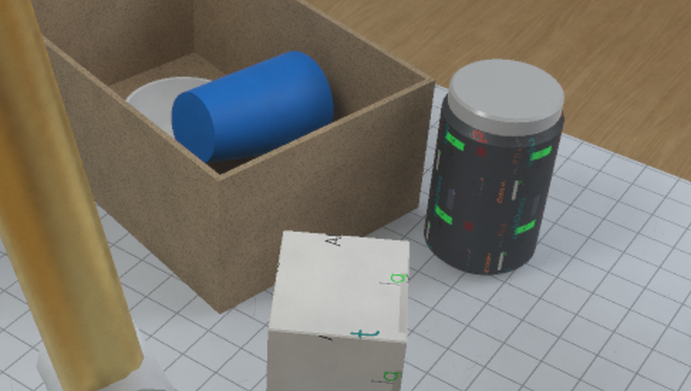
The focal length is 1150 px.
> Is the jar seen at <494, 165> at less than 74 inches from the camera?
yes
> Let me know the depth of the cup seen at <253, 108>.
34 inches
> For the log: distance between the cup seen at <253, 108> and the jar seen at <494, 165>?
7 inches
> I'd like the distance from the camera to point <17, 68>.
16 inches
